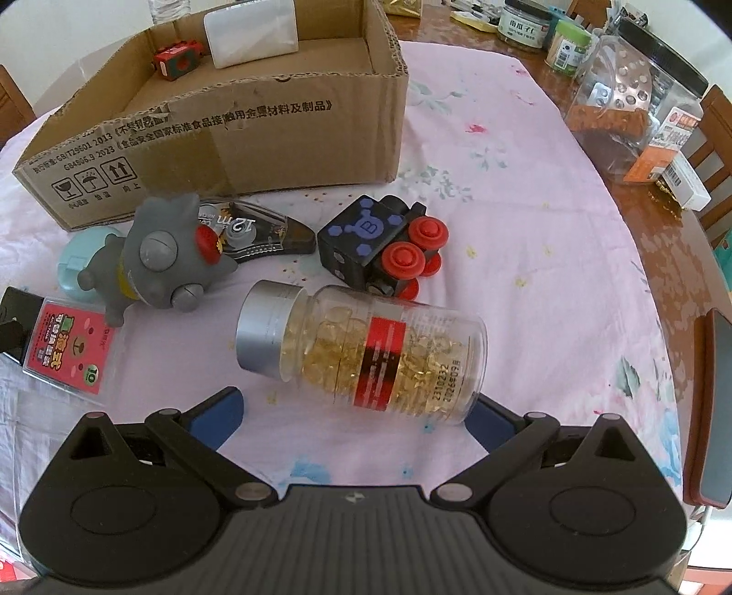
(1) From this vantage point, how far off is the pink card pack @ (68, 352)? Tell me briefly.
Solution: About 14.2 cm.
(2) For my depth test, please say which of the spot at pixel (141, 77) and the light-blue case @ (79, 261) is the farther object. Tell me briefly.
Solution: The spot at pixel (141, 77) is deeper.
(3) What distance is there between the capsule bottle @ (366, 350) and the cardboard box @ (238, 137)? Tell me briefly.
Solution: That's roughly 12.3 cm.
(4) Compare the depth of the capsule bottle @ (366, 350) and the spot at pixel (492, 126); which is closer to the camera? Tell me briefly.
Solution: It looks like the capsule bottle @ (366, 350) is nearer.
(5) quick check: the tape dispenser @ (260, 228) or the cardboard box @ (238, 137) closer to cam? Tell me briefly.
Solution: That would be the cardboard box.
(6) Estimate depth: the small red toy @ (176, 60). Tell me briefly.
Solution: Roughly 22.9 cm from the viewpoint.
